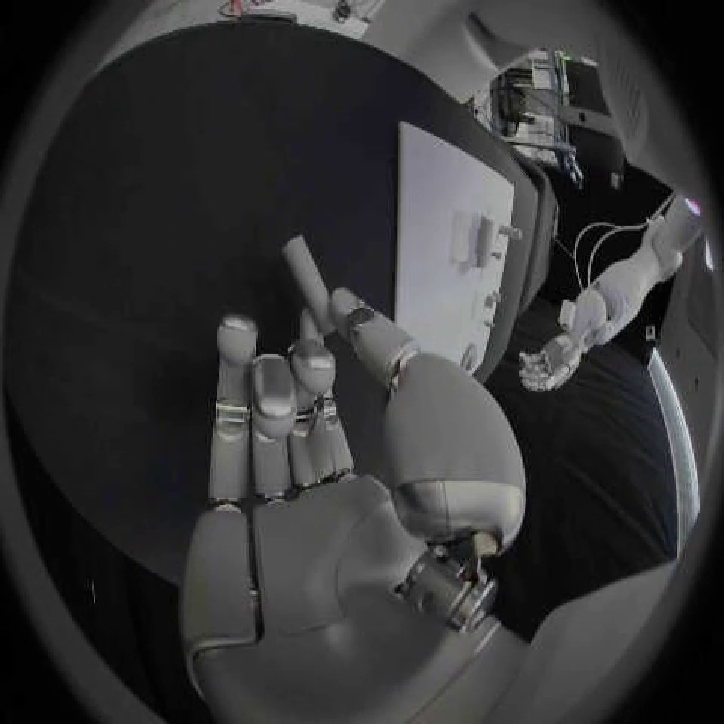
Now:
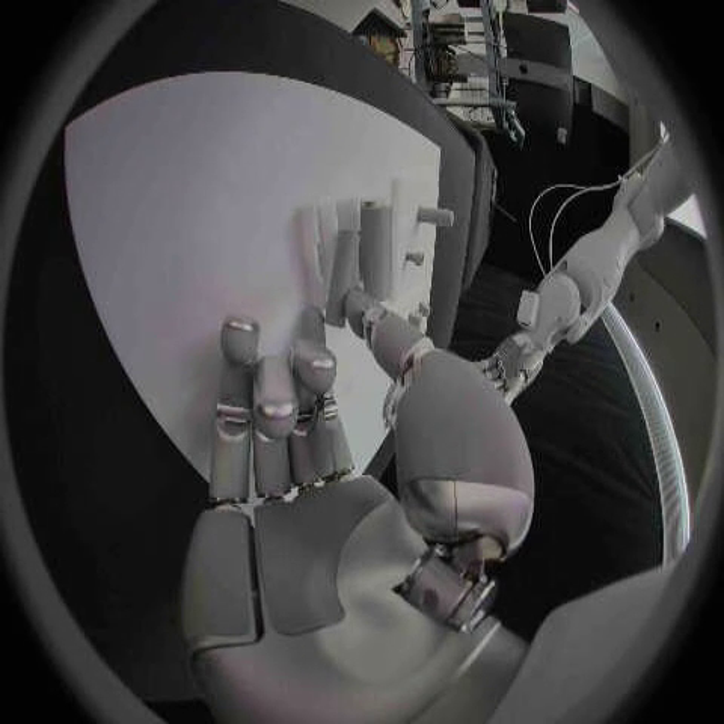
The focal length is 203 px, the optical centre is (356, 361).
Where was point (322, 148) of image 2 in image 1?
[468, 182]
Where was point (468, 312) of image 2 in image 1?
[522, 340]
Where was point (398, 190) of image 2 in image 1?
[492, 211]
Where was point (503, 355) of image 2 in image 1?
[548, 352]
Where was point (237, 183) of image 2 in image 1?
[446, 186]
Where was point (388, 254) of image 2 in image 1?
[491, 241]
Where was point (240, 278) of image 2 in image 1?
[441, 224]
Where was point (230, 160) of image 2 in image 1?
[445, 175]
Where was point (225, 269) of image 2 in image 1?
[438, 217]
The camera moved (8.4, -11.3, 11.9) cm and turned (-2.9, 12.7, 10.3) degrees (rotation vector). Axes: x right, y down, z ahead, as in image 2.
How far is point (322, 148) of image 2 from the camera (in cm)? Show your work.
In image 1: (468, 182)
Lens distortion: too large to triangulate
Estimated depth ~ 9.7 cm
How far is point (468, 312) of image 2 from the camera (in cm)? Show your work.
In image 1: (522, 340)
Lens distortion: too large to triangulate
Estimated depth ~ 145.4 cm
